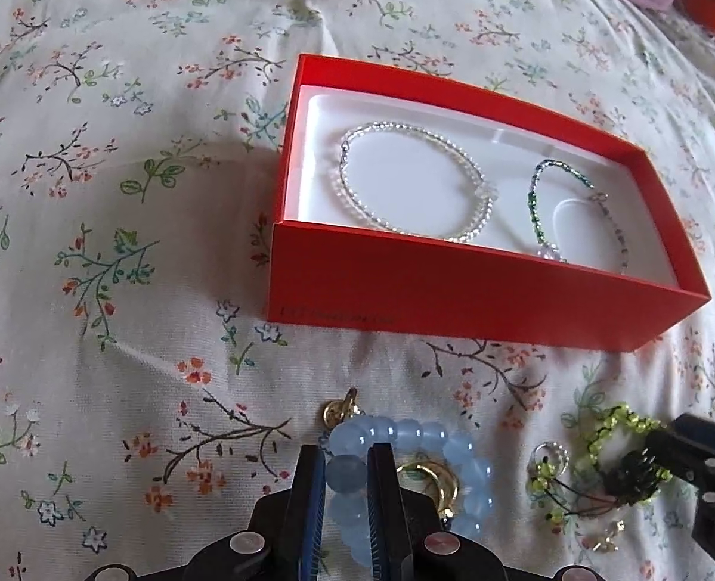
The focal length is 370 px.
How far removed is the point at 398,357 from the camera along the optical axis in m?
0.17

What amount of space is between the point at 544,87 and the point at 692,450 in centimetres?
26.3

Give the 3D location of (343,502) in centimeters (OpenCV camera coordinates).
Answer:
(-0.4, 6.6, 12.4)

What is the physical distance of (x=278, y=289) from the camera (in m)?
0.14

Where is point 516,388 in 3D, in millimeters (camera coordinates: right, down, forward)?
(66, 39, 168)

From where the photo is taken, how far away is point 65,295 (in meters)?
0.14

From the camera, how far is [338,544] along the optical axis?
12.8 centimetres

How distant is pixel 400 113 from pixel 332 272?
3.40 inches

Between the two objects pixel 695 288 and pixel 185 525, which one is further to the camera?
pixel 695 288

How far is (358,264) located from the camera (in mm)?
129

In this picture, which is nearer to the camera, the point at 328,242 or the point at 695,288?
the point at 328,242

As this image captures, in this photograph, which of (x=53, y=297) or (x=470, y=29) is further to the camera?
(x=470, y=29)

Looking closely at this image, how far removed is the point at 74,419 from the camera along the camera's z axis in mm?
124

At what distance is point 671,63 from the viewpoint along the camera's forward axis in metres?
0.36

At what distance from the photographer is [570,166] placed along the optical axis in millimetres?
188

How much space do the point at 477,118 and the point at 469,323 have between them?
3.71 inches

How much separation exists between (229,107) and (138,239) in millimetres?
88
